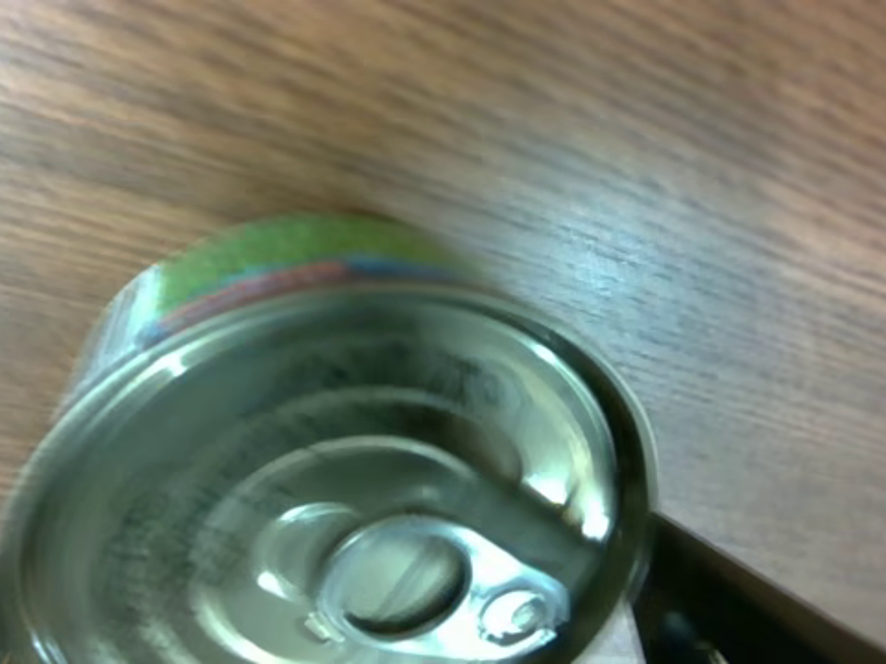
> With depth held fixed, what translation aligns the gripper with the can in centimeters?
left by 0.2 cm, then up by 2.7 cm
